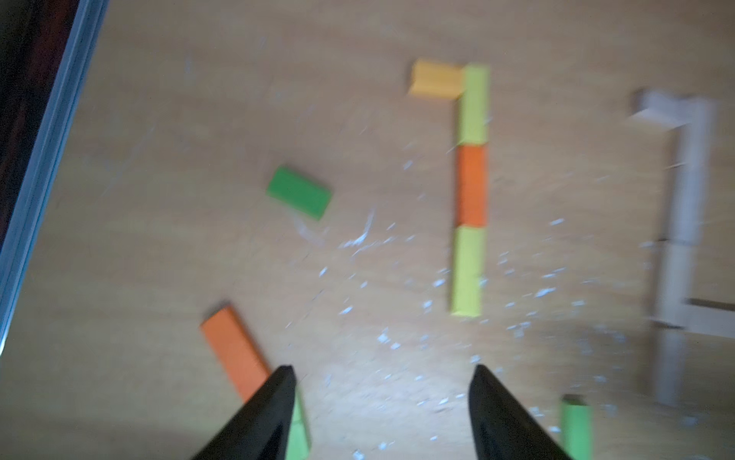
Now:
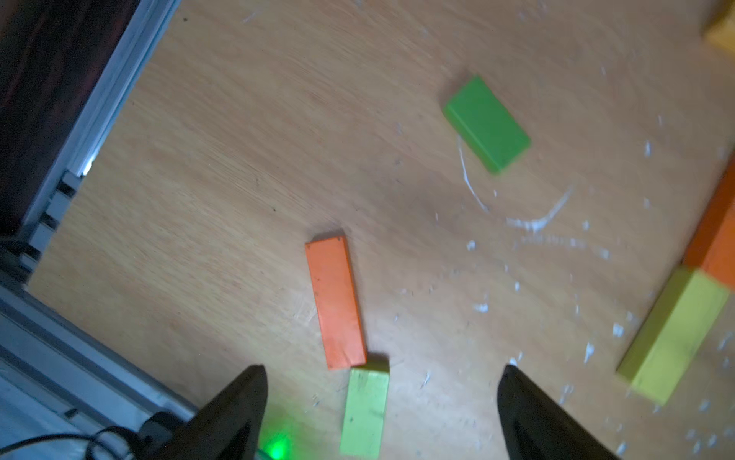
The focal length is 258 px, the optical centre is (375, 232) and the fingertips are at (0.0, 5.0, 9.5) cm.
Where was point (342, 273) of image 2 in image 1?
[235, 333]
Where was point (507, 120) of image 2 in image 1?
[309, 185]
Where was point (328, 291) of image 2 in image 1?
[229, 351]
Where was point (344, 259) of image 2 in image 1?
[234, 322]
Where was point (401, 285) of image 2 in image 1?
[285, 321]
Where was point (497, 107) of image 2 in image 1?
[300, 179]
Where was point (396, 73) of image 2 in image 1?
[229, 182]
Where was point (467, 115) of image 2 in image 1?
[282, 192]
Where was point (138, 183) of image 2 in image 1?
[51, 341]
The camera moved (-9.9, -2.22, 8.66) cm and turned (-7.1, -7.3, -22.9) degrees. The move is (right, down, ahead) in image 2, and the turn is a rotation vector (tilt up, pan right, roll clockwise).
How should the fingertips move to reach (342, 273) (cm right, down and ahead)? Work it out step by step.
Same point in image 1: (235, 333)
Lens distortion: small
Corrected for the turn = (235, 333) rotated by (7.1, 7.3, 22.9) degrees = (258, 243)
Parallax in x = 258 - 342 = -84 px
Pixels from centre = 258 - 375 = -117 px
Depth = (focal length × move right - pixels from centre × move ahead) / parallax = (258 × (-9.9) - (-117) × 8.66) / (-84) = (-2554.2 - (-1013.22)) / (-84) = -1540.98 / (-84) = 18.3 cm
Right of the camera ≈ -2.4 cm
Down from the camera ≈ 2.7 cm
Offset = (right, down, depth) - fingertips = (-2.4, 2.7, 18.3) - (0.0, 5.0, 9.5) = (-2.4, -2.3, 8.8) cm
Would closing now pinch that exact spot? no
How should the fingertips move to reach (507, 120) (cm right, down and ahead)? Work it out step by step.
Same point in image 1: (309, 185)
Lens distortion: small
Corrected for the turn = (309, 185) rotated by (7.1, 7.3, 22.9) degrees = (371, 137)
Parallax in x = 371 - 507 = -136 px
Pixels from centre = 371 - 375 = -4 px
Depth = (focal length × move right - pixels from centre × move ahead) / parallax = (258 × (-9.9) - (-4) × 8.66) / (-136) = (-2554.2 - (-34.64)) / (-136) = -2519.56 / (-136) = 18.5 cm
Right of the camera ≈ 9.4 cm
Down from the camera ≈ -7.5 cm
Offset = (right, down, depth) - fingertips = (9.4, -7.5, 18.5) - (0.0, 5.0, 9.5) = (9.4, -12.5, 9.0) cm
Would closing now pinch that exact spot? no
